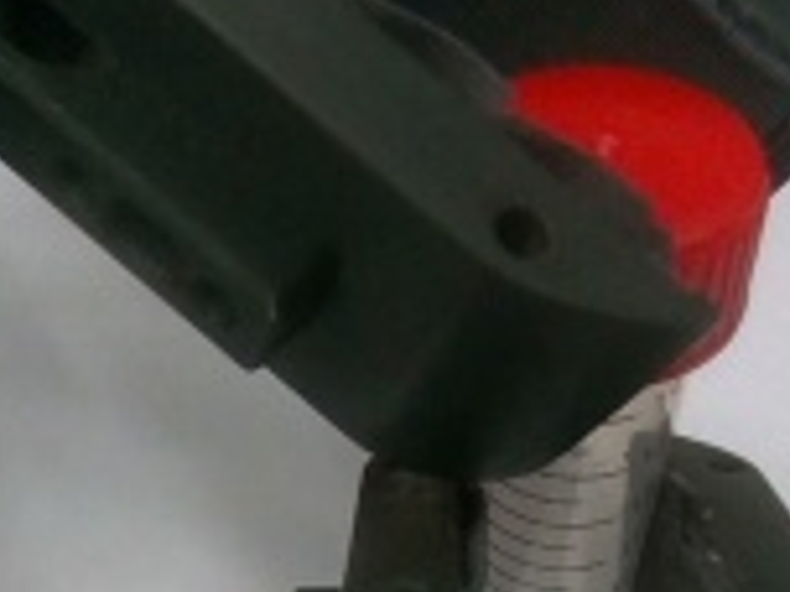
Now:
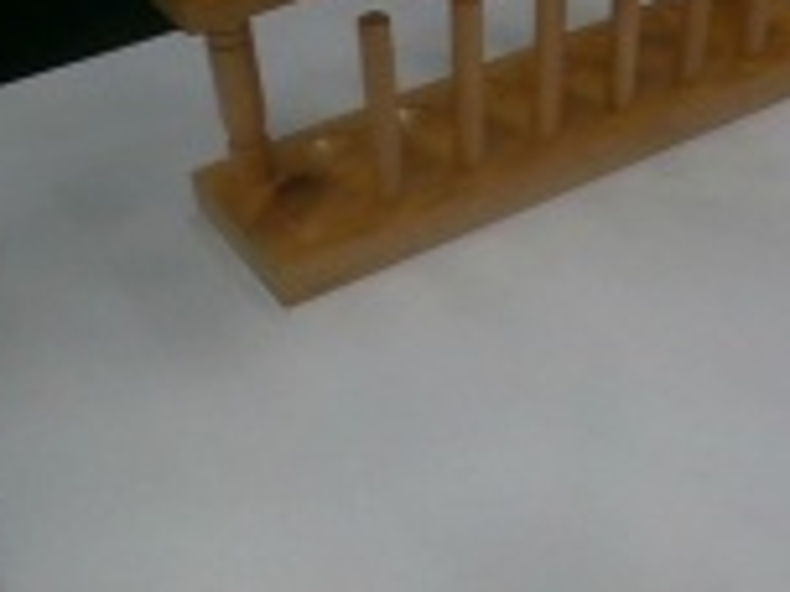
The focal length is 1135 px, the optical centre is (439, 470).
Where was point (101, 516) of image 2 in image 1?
out of view
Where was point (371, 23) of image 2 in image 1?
out of view
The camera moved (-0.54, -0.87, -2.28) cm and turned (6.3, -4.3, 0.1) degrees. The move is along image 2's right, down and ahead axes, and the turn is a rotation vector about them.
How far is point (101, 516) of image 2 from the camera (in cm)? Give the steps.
Same point in image 1: out of view, so can't triangulate
Estimated depth ≈ 29.3 cm
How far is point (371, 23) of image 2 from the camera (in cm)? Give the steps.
Same point in image 1: out of view, so can't triangulate
Estimated depth ≈ 31.6 cm
